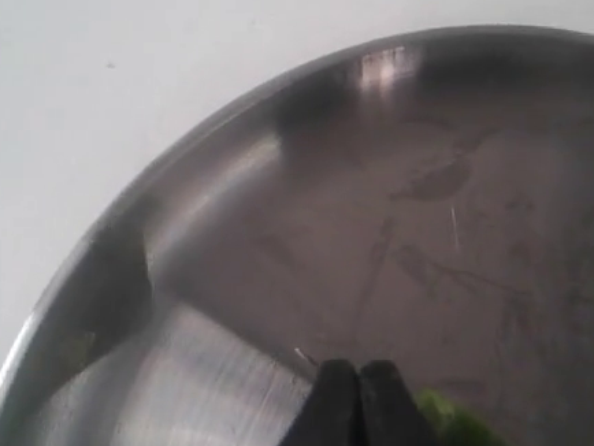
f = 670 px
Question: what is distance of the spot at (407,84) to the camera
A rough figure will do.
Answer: 7 in

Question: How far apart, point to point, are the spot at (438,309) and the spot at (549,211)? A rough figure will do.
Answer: 2 in

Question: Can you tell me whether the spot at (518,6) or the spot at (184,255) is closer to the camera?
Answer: the spot at (184,255)

